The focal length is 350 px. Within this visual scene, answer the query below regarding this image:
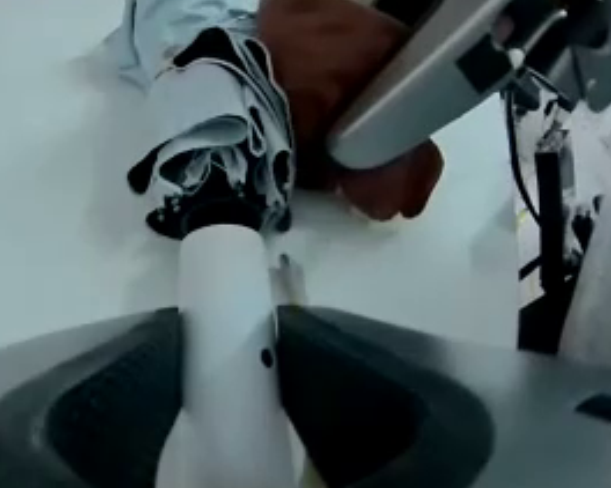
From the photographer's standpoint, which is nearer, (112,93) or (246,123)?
(246,123)

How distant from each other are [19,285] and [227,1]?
0.17 m

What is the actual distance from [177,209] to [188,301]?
0.113 feet

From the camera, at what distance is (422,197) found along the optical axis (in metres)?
0.17

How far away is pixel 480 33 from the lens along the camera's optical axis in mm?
95

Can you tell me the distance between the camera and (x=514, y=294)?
0.20 meters

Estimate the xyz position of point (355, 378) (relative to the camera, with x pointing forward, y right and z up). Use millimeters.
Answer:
(78, 11, -29)

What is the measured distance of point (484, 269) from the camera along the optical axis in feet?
0.67

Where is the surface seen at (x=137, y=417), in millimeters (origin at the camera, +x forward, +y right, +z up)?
(78, -37, -43)

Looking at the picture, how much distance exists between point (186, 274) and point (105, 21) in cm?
32.7

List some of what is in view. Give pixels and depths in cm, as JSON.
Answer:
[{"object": "umbrella handle", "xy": [232, 429], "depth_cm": 9.8}, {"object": "canopy", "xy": [232, 116], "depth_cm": 11.6}]

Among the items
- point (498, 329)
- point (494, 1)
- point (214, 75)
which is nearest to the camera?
point (494, 1)

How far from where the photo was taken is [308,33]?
0.12 m

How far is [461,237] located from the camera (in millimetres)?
216

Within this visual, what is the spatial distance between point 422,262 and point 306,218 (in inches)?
2.61

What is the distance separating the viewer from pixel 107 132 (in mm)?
181

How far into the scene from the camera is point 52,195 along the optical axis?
0.14 metres

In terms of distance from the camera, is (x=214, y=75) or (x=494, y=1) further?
(x=214, y=75)
